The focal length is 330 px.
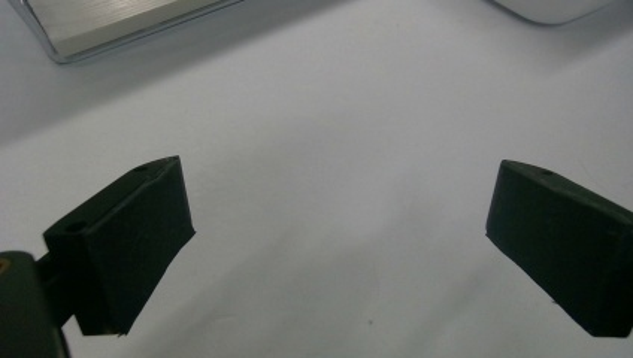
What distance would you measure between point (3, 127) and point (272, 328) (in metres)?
0.167

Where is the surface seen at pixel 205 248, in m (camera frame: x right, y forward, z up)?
(-0.045, 0.130, -0.028)

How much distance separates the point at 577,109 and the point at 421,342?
16.3cm

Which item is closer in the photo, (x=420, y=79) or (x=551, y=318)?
(x=551, y=318)

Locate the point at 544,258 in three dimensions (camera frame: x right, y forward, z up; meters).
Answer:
(0.055, 0.078, -0.019)

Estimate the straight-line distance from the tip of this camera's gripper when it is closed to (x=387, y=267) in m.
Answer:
0.041

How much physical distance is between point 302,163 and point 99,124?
106mm

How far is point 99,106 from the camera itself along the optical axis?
0.170m

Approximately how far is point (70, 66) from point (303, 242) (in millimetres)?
174

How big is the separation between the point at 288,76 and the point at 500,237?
0.142m

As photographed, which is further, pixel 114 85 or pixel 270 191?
pixel 114 85

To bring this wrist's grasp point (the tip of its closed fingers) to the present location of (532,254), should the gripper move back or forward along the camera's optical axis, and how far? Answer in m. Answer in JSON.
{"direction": "back", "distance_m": 0.030}

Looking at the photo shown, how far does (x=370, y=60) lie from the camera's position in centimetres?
20.0

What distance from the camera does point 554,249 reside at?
0.075 m

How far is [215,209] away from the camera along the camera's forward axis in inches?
5.49

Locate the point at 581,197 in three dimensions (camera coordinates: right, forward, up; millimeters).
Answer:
(57, 69, -4)

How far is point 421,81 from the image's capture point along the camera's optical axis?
0.626 feet

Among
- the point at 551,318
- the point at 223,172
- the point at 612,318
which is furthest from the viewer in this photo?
the point at 223,172

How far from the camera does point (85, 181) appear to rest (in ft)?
0.476

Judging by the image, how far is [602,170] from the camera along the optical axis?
0.519ft

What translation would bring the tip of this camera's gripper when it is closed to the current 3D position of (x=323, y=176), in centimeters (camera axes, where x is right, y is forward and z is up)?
(-0.7, 3.9, 0.3)

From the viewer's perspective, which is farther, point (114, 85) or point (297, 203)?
point (114, 85)

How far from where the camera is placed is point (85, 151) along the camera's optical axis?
0.154 meters

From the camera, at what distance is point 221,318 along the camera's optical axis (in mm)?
115

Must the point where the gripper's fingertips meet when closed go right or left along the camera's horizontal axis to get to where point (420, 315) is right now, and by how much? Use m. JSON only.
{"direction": "right", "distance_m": 0.028}

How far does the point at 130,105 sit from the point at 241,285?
0.118 meters

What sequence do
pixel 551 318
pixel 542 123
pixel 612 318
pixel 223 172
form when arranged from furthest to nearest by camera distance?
1. pixel 542 123
2. pixel 223 172
3. pixel 551 318
4. pixel 612 318
